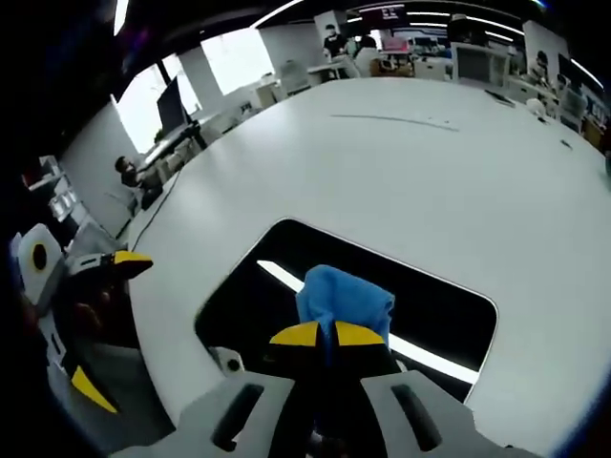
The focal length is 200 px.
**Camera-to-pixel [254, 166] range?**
approximately 35.1 centimeters

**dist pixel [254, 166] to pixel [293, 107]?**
approximately 41.7 centimeters

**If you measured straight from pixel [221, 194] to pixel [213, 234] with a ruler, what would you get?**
approximately 10.3 centimeters

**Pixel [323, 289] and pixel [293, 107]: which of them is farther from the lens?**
pixel [293, 107]

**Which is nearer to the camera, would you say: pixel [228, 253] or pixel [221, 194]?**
pixel [228, 253]

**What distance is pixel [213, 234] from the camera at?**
approximately 25.2 centimeters

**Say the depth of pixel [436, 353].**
approximately 9.8 centimeters

